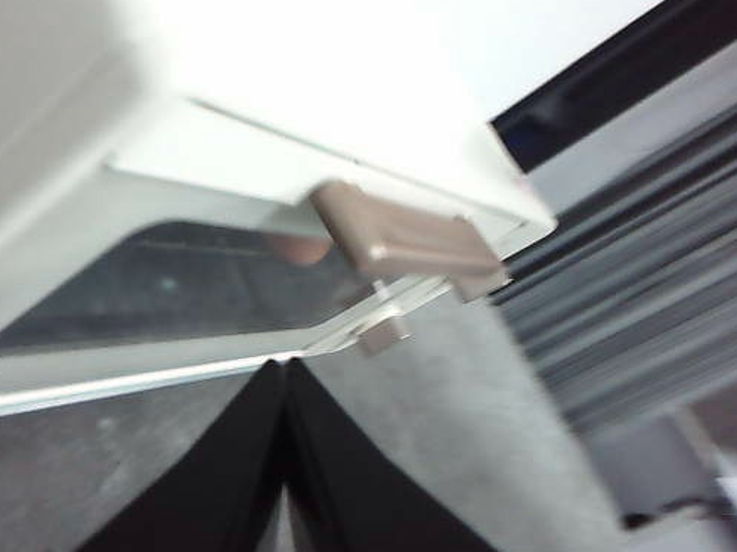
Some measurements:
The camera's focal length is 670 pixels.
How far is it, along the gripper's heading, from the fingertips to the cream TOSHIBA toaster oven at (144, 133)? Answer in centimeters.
3
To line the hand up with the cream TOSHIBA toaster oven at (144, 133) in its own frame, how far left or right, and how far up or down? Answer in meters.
left by 0.03, up by 0.04
